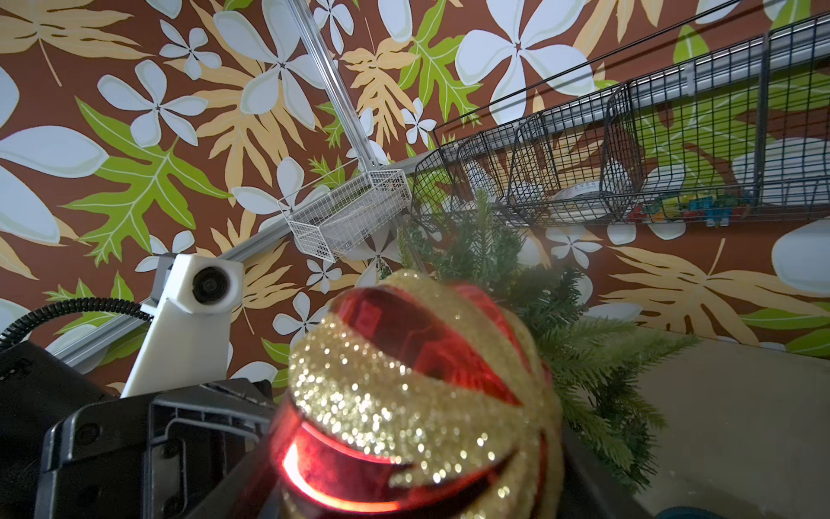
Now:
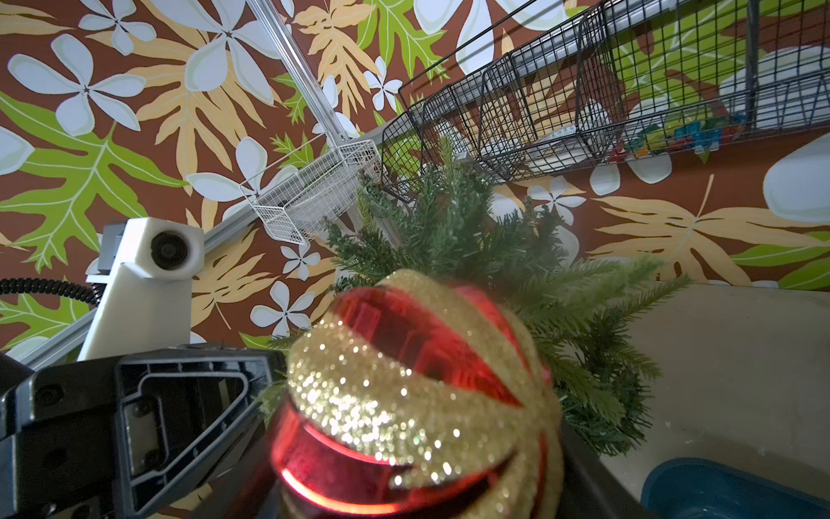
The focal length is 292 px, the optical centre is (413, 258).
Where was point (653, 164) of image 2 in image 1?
[668, 226]
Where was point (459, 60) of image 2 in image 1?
[492, 110]
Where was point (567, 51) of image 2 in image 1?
[593, 117]
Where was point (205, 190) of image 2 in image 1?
[246, 203]
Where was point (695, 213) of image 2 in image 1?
[706, 271]
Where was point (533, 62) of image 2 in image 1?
[561, 122]
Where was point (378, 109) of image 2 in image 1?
[410, 142]
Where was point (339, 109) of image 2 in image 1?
[373, 138]
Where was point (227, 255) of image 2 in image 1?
[259, 264]
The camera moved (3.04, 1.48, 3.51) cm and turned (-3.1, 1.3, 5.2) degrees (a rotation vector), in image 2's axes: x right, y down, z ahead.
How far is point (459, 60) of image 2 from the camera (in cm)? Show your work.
Same point in image 1: (492, 110)
Lens distortion: small, but non-square pixels can throw off triangulation
Estimated depth ≈ 47.3 cm
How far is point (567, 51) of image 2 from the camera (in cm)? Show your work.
Same point in image 1: (593, 117)
Lens distortion: small, but non-square pixels can throw off triangulation
Estimated depth ≈ 36.0 cm
